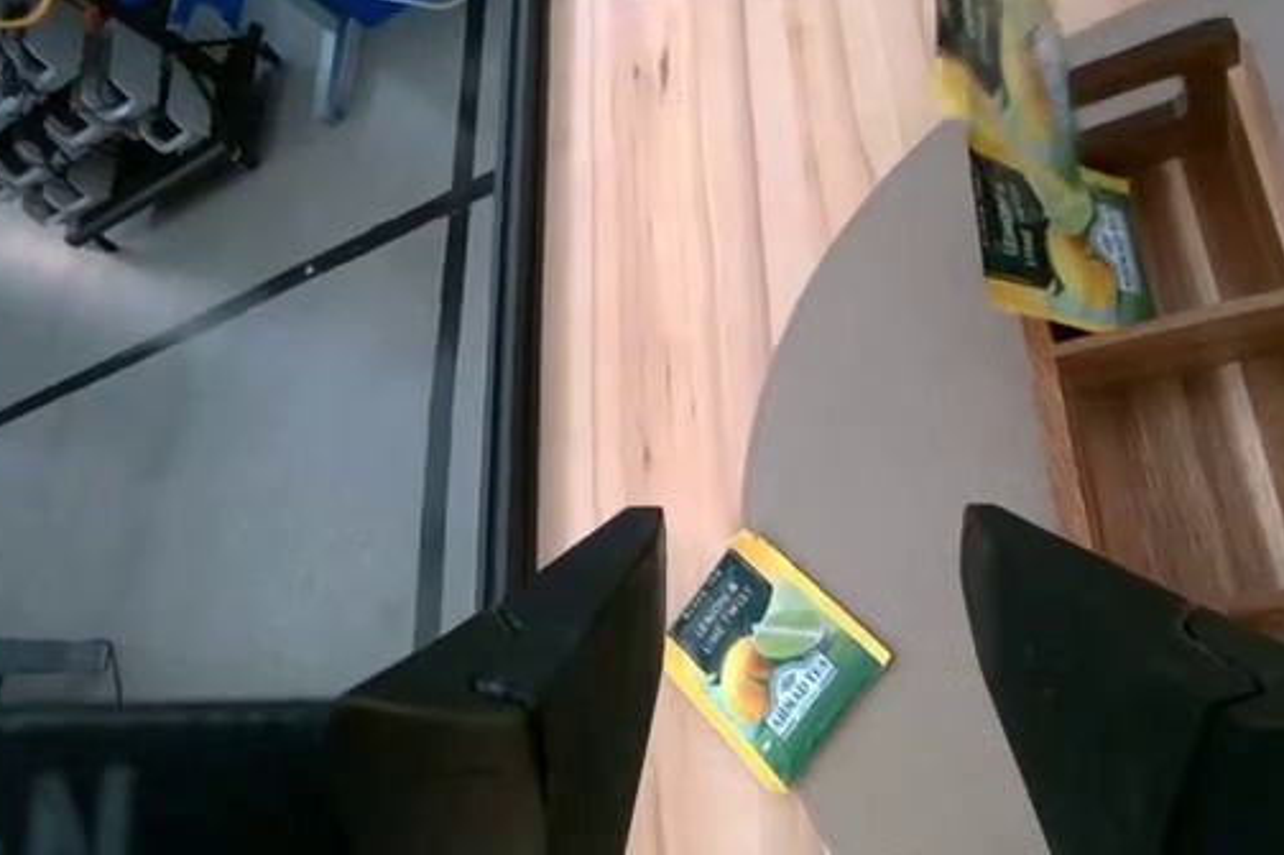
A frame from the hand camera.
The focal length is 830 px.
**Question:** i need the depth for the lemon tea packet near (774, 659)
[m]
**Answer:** Approximately 0.303 meters.

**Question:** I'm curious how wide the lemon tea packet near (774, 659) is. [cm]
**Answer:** Probably around 7.4 centimeters.

